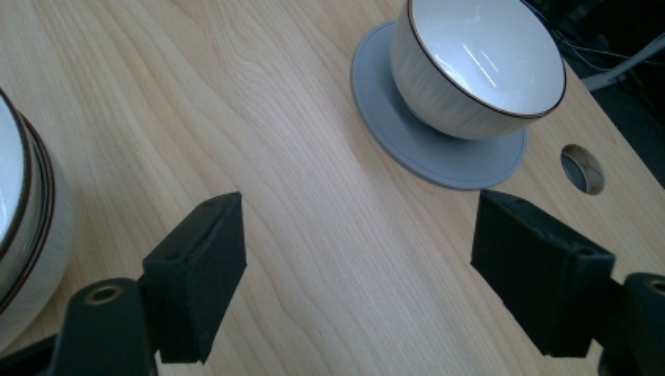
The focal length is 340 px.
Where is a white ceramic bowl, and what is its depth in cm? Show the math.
Position in the image: (477, 58)
Opposite edges: (392, 69), (563, 69)
Span in pixels = 563 - 392 = 171 px
Actual span ≈ 11.7 cm
Distance from the camera = focal length * actual span / span in pixels = 340 * 11.7 / 171 = 23.3 cm
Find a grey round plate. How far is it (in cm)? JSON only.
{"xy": [460, 163], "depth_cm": 25.2}
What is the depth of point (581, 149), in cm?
32.1
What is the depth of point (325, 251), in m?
0.201
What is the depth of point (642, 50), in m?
1.747
